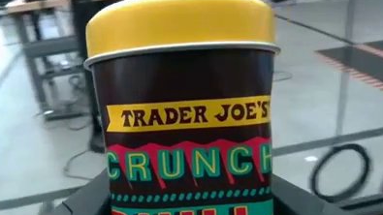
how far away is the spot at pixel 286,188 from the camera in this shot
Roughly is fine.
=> About 0.08 meters
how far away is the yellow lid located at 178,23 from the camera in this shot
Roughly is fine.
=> About 0.06 meters
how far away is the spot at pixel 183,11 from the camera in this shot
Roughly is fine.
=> About 0.07 meters
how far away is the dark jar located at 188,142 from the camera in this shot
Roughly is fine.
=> About 0.07 meters
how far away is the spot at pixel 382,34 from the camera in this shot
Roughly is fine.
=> About 3.59 meters
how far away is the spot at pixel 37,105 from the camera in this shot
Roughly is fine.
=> About 2.55 meters
